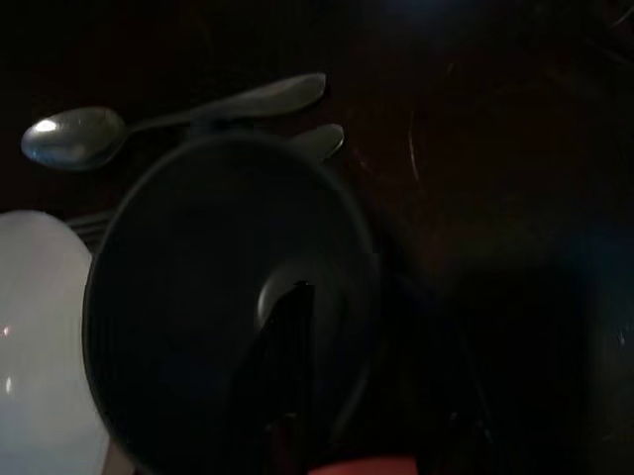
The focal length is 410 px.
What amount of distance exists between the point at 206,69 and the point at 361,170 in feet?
0.34

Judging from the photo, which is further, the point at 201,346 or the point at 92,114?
the point at 92,114

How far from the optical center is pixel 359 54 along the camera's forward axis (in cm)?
18.3

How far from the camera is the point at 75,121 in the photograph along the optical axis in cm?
22.6

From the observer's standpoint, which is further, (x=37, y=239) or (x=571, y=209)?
(x=37, y=239)

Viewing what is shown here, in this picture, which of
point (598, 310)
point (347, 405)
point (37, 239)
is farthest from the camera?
point (37, 239)

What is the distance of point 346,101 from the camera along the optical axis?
0.597 feet

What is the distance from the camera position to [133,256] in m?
0.15

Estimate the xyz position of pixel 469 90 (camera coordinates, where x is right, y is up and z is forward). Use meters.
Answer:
(0.059, 0.059, 0.164)

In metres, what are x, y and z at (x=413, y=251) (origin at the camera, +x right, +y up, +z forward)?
(0.037, -0.006, 0.164)

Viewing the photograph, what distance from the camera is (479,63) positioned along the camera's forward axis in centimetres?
16.3

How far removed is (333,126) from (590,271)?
4.54 inches

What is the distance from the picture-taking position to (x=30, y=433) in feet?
0.69

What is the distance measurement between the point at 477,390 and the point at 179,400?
0.11m

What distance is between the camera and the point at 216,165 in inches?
5.54

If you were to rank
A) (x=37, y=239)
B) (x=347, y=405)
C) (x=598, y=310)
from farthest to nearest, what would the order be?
(x=37, y=239), (x=598, y=310), (x=347, y=405)

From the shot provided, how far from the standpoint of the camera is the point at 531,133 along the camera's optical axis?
15.3cm

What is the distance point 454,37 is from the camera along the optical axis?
16.8cm

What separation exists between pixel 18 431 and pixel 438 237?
234mm

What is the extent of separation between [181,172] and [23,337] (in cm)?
15.8

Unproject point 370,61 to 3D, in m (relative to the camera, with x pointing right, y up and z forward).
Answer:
(0.022, 0.078, 0.180)

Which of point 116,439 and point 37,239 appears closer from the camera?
point 116,439

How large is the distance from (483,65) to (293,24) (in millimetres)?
93
